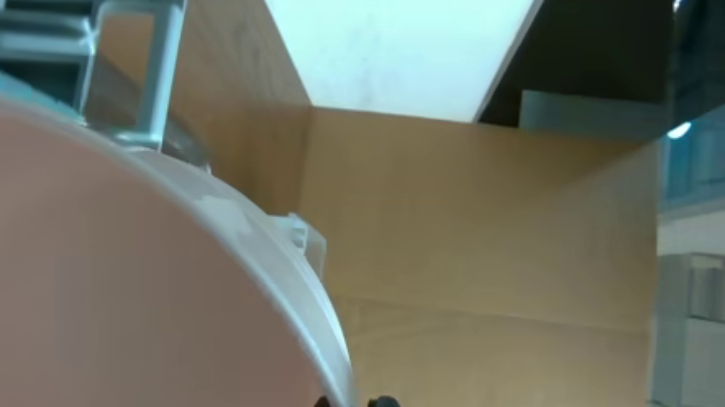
[request] Out of the surface at (440, 53) and the pink bowl at (36, 319), which one is the farther away?
[reply] The surface at (440, 53)
[request] Where along the depth axis is the surface at (223, 281), counting from the camera?
[reply] 109 mm
[request] How much distance separates the camera from the surface at (647, 312)?
[reply] 1142 mm
[request] Looking at this photo, what's the depth of the surface at (348, 104)?
[reply] 1168 mm
[request] How far does the camera sit from the surface at (387, 155)?
[reply] 1195 mm
[request] Please report the distance between the lens and the surface at (633, 46).
[reply] 895 mm
[request] What is the depth value of the surface at (227, 347)?
[reply] 113 mm
[request] How far is it from the surface at (647, 312) over to the pink bowl at (36, 319)?
[reply] 1250 mm
